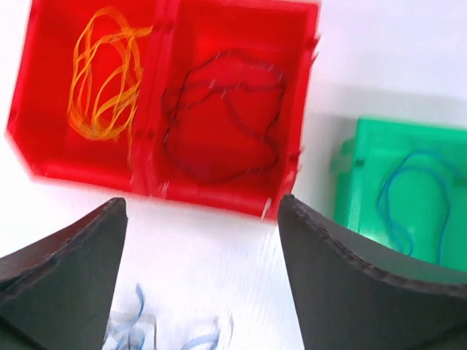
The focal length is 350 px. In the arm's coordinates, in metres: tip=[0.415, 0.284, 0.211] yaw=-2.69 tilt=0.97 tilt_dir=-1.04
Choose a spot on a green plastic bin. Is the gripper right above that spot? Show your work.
Green plastic bin: at (449, 218)
Going straight down, the gripper lands at: (224, 196)
Error right in the picture ≈ 0.199 m
Error up in the picture ≈ -0.021 m
Picture right, in the arm's axes = (cos(yaw), sin(yaw)) = (cos(-2.69), sin(-2.69)) = (-0.900, -0.436)
Picture up, in the arm's axes = (-sin(yaw), cos(yaw)) = (0.436, -0.900)
Move = error right × picture right + error up × picture up = 0.199 × (-0.900, -0.436) + (-0.021) × (0.436, -0.900) = (-0.188, -0.068) m
New position = tip + move = (0.415, 0.284) + (-0.188, -0.068) = (0.227, 0.216) m
Distance to move = √((-0.188)² + (-0.068)²) = 0.200 m
Lined up (within 0.02 m)? 0.200 ≥ 0.02, so no
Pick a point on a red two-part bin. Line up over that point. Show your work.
Red two-part bin: at (207, 149)
Going straight down, the gripper lands at: (224, 196)
Error right in the picture ≈ -0.019 m
Error up in the picture ≈ 0.045 m
Picture right, in the arm's axes = (cos(yaw), sin(yaw)) = (cos(-2.69), sin(-2.69)) = (-0.900, -0.436)
Picture up, in the arm's axes = (-sin(yaw), cos(yaw)) = (0.436, -0.900)
Move = error right × picture right + error up × picture up = -0.019 × (-0.900, -0.436) + 0.045 × (0.436, -0.900) = (0.037, -0.032) m
New position = tip + move = (0.415, 0.284) + (0.037, -0.032) = (0.452, 0.252) m
Distance to move = √(0.037² + (-0.032)²) = 0.049 m
Already lined up (within 0.02 m)? 0.049 ≥ 0.02, so no
